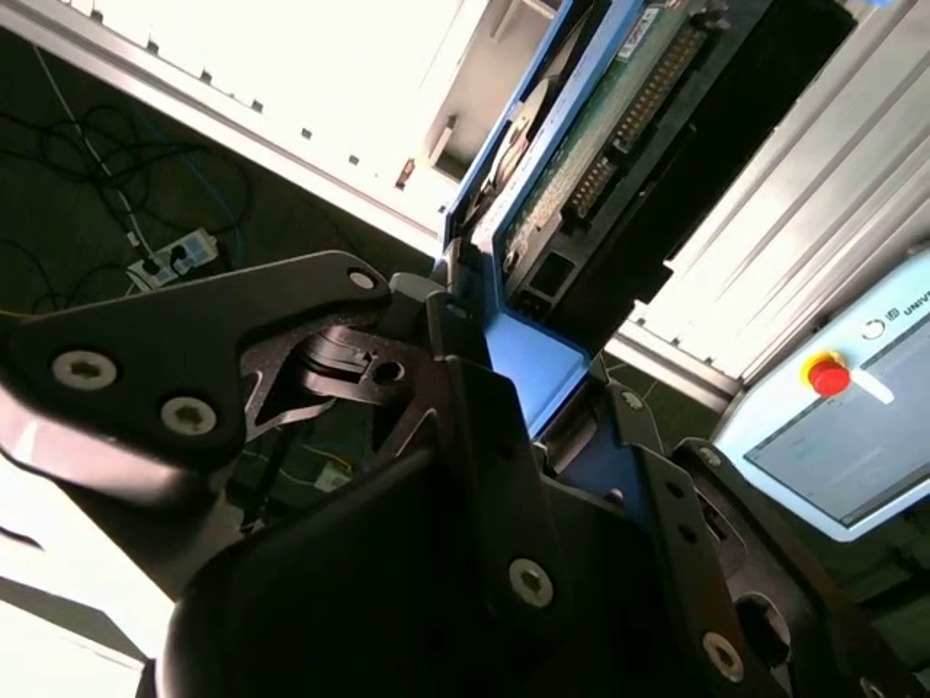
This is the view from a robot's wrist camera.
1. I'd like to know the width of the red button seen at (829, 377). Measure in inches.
1.2in.
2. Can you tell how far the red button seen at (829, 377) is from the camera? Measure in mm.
469mm.
